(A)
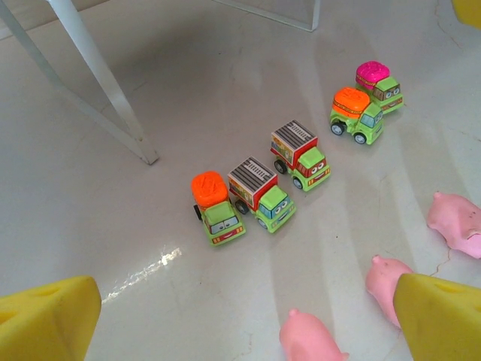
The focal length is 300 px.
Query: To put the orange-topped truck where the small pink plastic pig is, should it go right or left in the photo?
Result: right
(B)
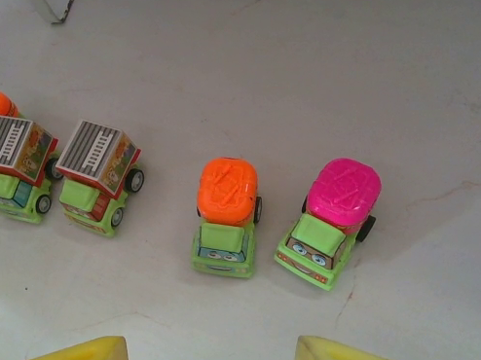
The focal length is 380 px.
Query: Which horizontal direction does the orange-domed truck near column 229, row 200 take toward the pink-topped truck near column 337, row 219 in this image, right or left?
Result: right
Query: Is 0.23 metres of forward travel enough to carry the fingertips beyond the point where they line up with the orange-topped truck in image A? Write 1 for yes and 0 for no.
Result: 1
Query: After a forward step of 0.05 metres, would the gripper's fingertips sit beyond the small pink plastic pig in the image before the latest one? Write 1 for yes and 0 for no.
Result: 0
